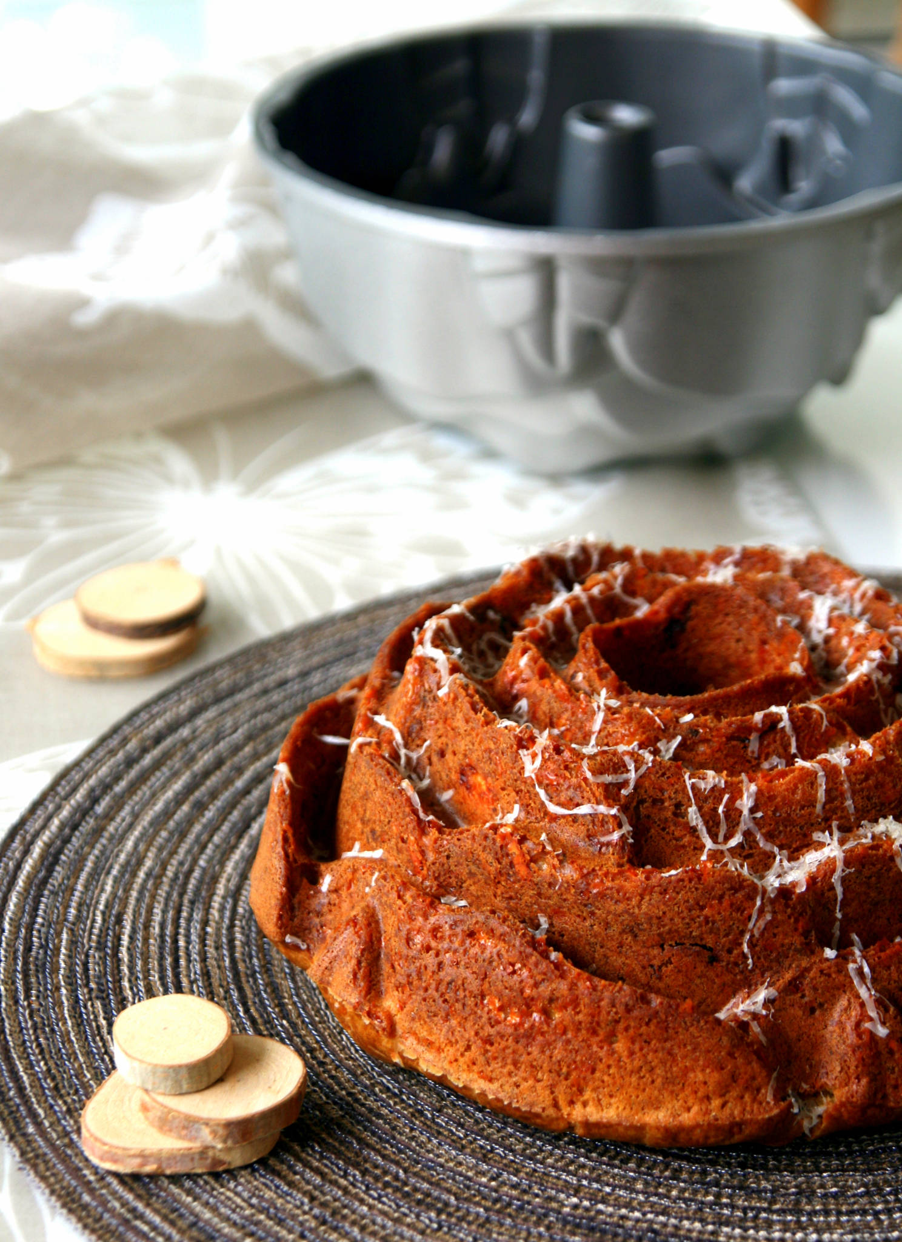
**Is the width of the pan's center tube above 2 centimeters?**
Yes

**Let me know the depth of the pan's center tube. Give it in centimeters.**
Around 75.5 centimeters.

